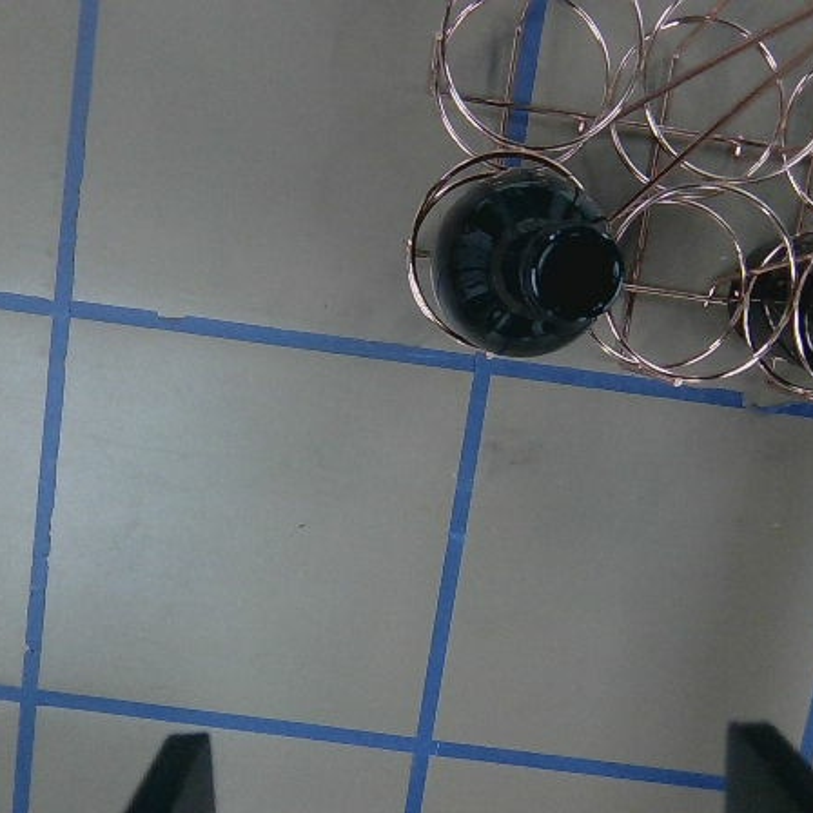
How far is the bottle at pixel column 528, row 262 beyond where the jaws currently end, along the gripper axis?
8.2 cm

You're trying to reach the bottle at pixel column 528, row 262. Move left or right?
right

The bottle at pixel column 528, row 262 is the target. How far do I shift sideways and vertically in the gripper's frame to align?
right 2.3 cm and up 10.0 cm

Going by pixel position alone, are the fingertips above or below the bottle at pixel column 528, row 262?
below

